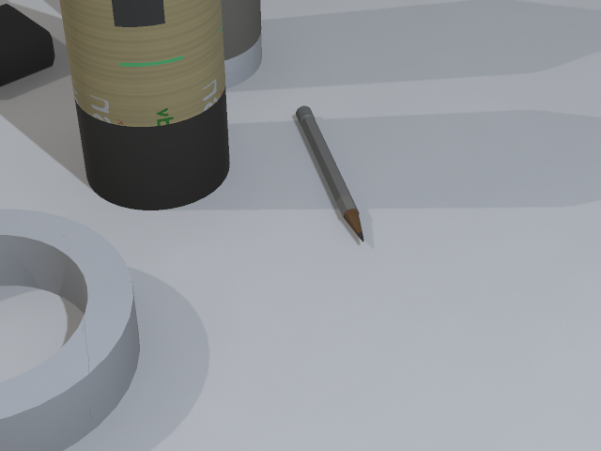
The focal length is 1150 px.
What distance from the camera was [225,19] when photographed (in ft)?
1.671

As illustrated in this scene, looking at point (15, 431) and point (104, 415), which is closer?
point (15, 431)

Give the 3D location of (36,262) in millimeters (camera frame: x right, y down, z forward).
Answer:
(-95, 13, 415)

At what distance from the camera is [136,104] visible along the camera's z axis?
1.406 ft

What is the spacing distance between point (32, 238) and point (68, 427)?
80mm

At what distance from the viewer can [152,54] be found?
0.416m

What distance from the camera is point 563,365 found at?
0.391m

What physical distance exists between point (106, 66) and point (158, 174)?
50 mm

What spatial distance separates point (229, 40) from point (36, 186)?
11.1cm

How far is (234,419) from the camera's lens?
0.373 metres

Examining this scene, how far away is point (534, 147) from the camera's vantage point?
49.2 centimetres

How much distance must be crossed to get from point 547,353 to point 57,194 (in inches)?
8.10

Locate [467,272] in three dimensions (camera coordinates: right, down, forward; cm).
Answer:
(6.2, 1.8, 42.9)

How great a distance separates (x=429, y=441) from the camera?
14.38 inches

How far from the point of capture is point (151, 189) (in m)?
0.453

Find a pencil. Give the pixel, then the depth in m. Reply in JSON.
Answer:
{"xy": [330, 169], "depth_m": 0.470}

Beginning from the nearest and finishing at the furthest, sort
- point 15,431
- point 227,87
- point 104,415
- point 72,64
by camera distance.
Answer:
point 15,431 → point 104,415 → point 72,64 → point 227,87
